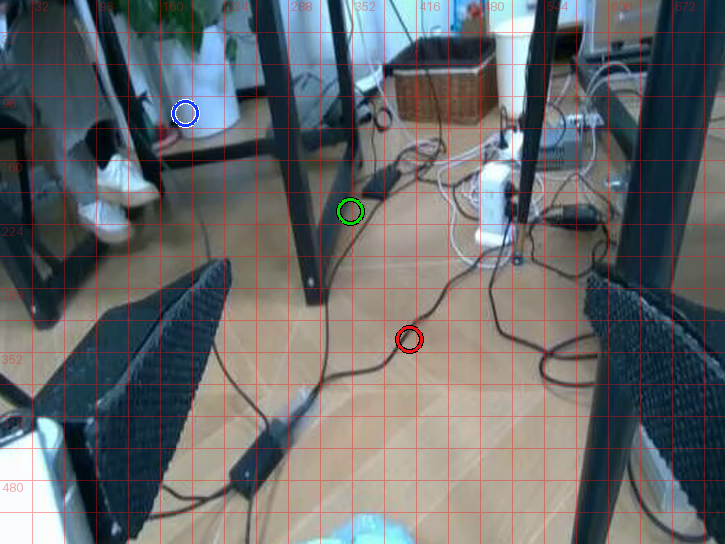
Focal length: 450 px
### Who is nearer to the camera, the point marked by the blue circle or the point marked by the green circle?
point marked by the green circle

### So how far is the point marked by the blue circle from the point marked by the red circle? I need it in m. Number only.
1.87

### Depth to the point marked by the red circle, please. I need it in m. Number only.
1.05

